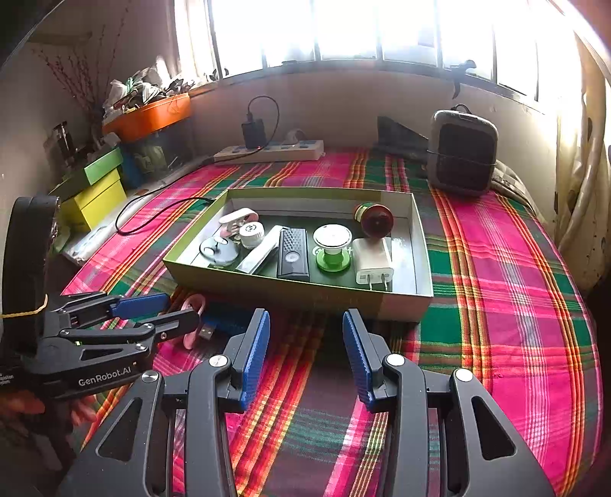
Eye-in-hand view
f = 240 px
Taking the surface at (x=151, y=373) as the closer one, how much farther is the surface at (x=180, y=299)? Roughly is fine. Answer: 0.14 m
I want to know how far the surface at (x=427, y=364) is from the surface at (x=151, y=373). Roughly is fine. Answer: 0.17 m
What distance separates the surface at (x=427, y=364) from the camera? Roughly is fine. Answer: 0.14 m
Between the surface at (x=448, y=234) and the surface at (x=298, y=372), which is at greater depth? Answer: The surface at (x=448, y=234)
Find the distance between the surface at (x=140, y=270) and the camera. Roughly is fine. Answer: 0.25 m
